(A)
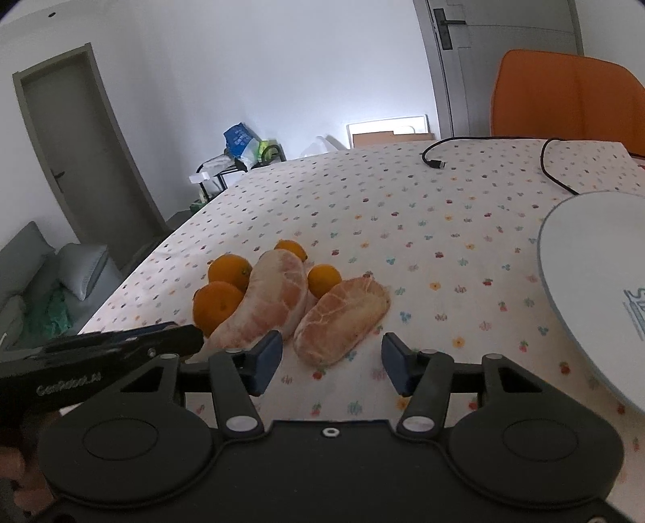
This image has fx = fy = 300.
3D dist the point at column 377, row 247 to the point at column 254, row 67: 1835mm.
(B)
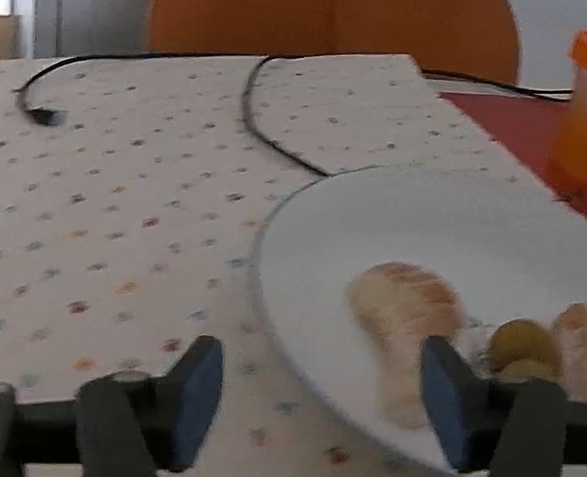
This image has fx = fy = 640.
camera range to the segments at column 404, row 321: 262mm.
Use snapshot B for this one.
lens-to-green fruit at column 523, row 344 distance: 249mm.
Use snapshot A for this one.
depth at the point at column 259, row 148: 1751mm.
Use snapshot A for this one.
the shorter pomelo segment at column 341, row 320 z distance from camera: 178mm.
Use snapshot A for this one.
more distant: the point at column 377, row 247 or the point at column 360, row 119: The point at column 360, row 119.
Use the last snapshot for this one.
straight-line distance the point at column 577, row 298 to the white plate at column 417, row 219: 94mm.
